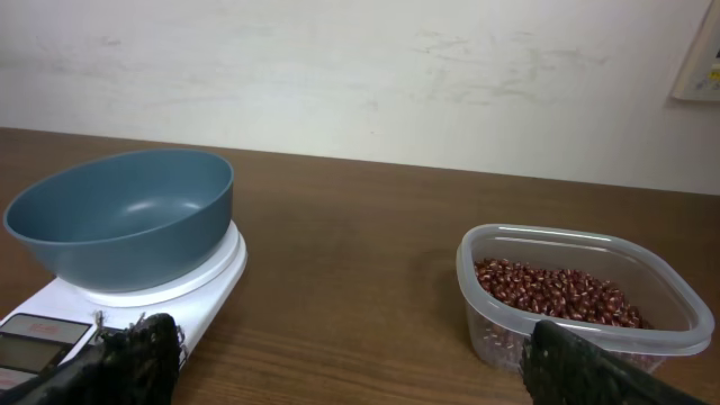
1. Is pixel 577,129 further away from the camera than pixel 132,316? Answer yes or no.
yes
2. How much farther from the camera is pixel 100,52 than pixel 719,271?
22.9 centimetres
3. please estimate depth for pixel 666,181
56.3 centimetres
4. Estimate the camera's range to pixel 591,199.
53.5 centimetres
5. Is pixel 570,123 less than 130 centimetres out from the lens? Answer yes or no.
yes
